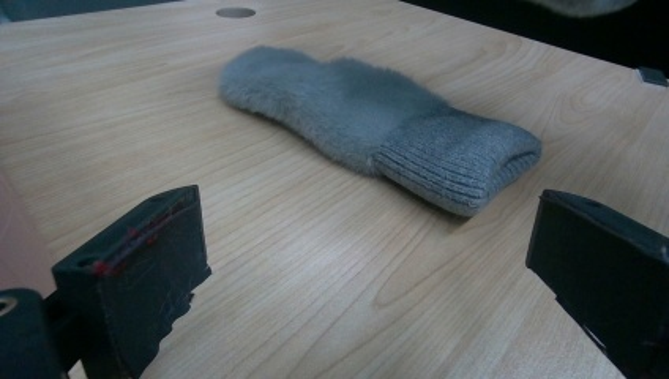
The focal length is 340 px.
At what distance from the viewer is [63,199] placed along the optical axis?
17.5 cm

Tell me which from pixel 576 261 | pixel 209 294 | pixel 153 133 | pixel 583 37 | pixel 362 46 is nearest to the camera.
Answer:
pixel 576 261

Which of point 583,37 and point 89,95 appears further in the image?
point 583,37

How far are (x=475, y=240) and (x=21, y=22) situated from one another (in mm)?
495

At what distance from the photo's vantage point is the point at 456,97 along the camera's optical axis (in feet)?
0.973

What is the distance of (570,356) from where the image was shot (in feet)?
0.430

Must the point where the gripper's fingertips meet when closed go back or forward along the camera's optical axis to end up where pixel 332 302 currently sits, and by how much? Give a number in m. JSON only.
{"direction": "forward", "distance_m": 0.028}

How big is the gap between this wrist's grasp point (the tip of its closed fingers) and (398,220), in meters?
0.071

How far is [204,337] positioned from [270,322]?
0.97 inches

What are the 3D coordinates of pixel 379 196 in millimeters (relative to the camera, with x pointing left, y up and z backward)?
(-25, -4, -193)

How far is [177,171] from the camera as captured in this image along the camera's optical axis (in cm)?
19.8

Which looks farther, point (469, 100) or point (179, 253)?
point (469, 100)

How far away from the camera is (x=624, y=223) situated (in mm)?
69

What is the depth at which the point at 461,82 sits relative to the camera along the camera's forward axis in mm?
320

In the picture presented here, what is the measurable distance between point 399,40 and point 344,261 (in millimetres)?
326

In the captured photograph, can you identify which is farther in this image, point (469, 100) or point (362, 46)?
point (362, 46)

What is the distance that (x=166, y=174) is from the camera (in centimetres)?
19.5

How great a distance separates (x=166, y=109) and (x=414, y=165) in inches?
7.29

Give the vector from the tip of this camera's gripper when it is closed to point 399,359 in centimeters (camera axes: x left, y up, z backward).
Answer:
(-1.5, -5.5, -1.3)

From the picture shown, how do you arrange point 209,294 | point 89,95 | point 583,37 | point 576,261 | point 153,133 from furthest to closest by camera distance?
1. point 583,37
2. point 89,95
3. point 153,133
4. point 209,294
5. point 576,261

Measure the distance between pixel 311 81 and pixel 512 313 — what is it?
0.583 ft

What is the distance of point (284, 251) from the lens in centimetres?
16.0

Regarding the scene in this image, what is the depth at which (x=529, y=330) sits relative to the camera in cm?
13.8

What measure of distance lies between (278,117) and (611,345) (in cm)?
20.7

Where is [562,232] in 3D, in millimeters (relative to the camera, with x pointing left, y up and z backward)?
(-53, -10, -79)

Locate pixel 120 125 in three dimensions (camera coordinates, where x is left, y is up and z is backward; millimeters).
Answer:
(144, 43, -230)

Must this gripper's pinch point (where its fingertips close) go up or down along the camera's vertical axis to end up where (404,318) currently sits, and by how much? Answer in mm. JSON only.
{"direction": "down", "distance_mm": 44}
